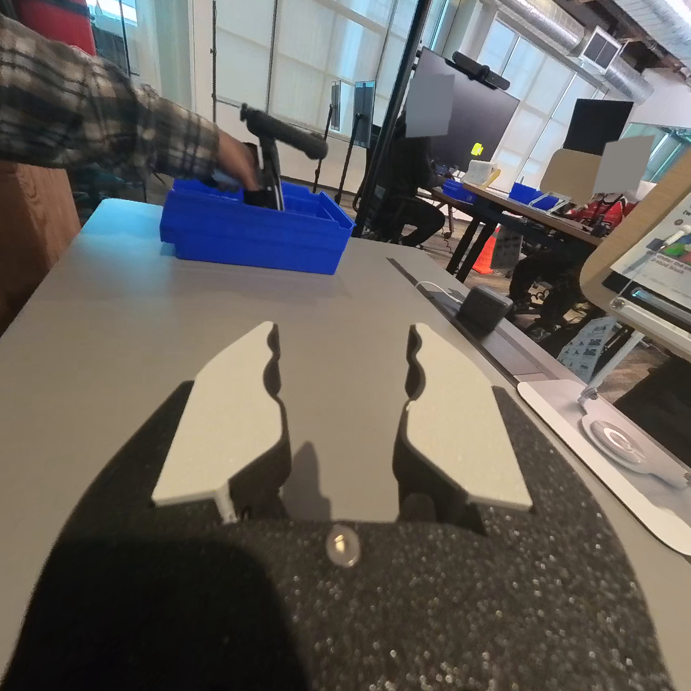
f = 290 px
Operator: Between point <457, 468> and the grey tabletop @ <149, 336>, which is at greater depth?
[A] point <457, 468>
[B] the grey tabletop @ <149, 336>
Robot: B
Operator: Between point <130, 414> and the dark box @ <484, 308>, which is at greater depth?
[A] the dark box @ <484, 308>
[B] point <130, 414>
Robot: A
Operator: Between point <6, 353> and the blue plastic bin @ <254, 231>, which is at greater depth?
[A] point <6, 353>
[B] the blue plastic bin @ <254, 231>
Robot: B
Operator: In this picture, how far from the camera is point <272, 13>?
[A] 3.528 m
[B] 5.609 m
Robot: A
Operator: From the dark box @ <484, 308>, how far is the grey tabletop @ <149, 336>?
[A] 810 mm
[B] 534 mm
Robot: B
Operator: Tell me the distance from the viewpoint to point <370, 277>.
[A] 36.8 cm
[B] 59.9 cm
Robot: B
